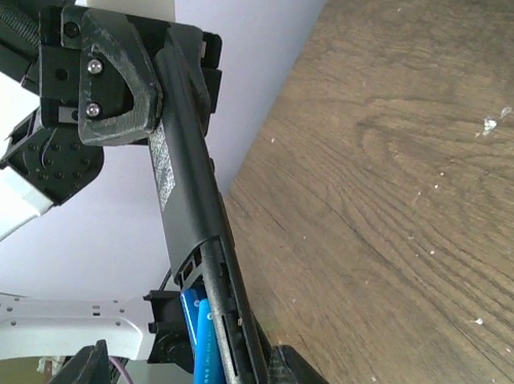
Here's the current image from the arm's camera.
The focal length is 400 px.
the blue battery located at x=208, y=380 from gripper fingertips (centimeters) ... 0.7
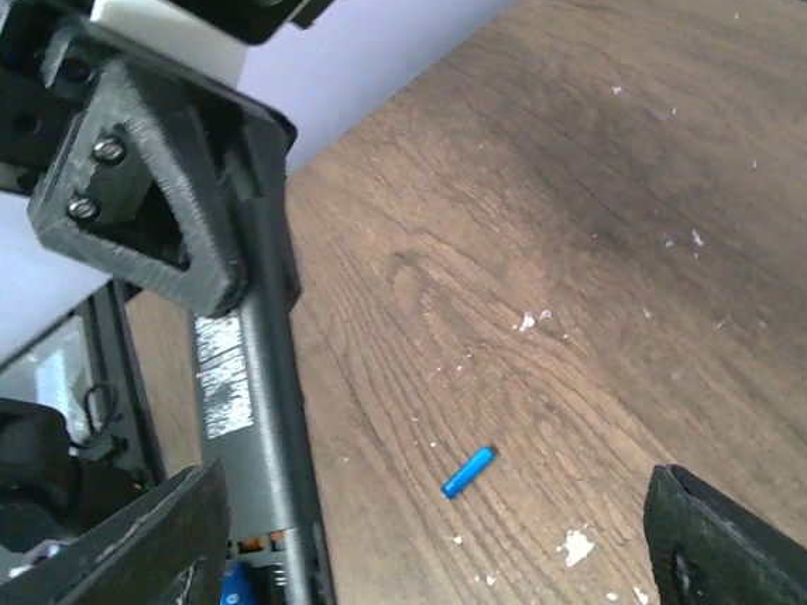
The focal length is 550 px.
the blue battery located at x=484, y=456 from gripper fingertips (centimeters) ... 29.3
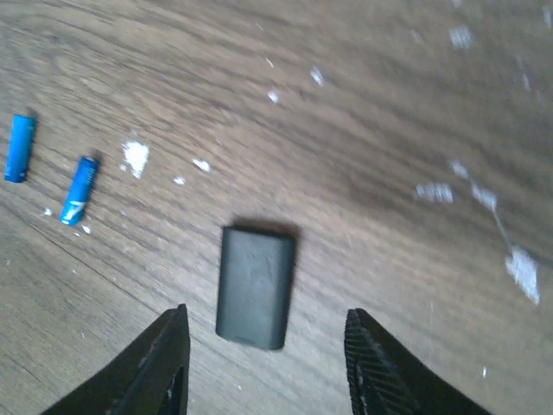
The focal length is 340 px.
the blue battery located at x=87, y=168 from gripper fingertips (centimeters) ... 16.1
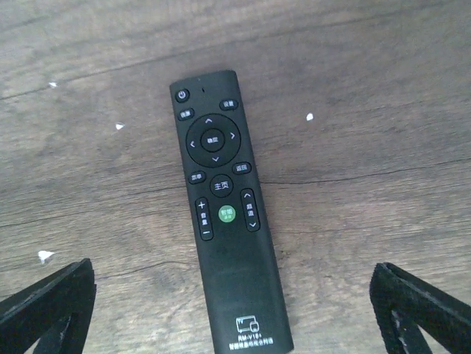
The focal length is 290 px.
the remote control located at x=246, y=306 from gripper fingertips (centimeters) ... 5.4
